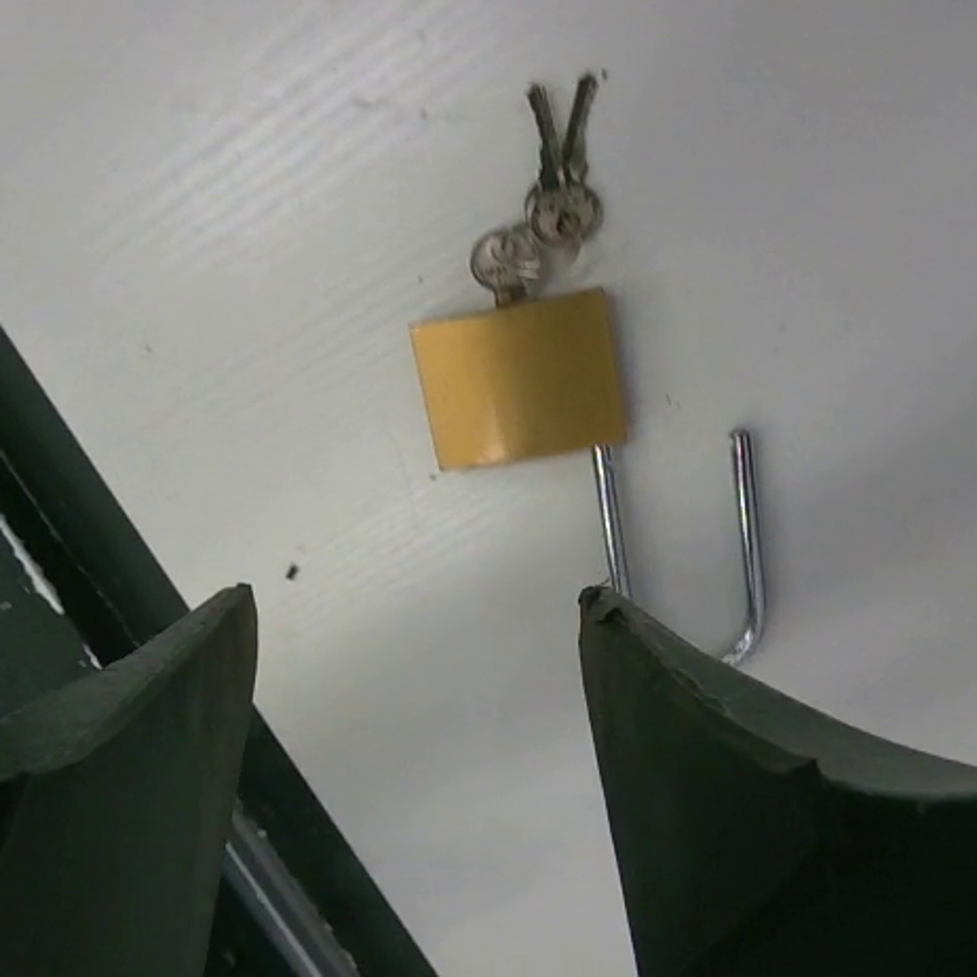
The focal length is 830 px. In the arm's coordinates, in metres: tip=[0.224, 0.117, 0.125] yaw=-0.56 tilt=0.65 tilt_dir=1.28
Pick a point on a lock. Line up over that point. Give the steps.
Lock: at (520, 380)
Going straight down, the gripper lands at: (495, 463)
Gap right in the picture ≈ 0.009 m
Gap up in the picture ≈ 0.028 m
Picture right, in the arm's axes = (cos(yaw), sin(yaw)) = (cos(-0.56), sin(-0.56)) = (0.847, -0.531)
Picture up, in the arm's axes = (-sin(yaw), cos(yaw)) = (0.531, 0.847)
Move = gap right · picture right + gap up · picture up = 0.009 · (0.847, -0.531) + 0.028 · (0.531, 0.847) = (0.022, 0.019) m
Target = tip + move = (0.224, 0.117) + (0.022, 0.019) = (0.246, 0.136) m
Length of the move = √(0.022² + 0.019²) = 0.029 m
Lined up before the move (within 0.02 m)? 0.029 ≥ 0.02, so no
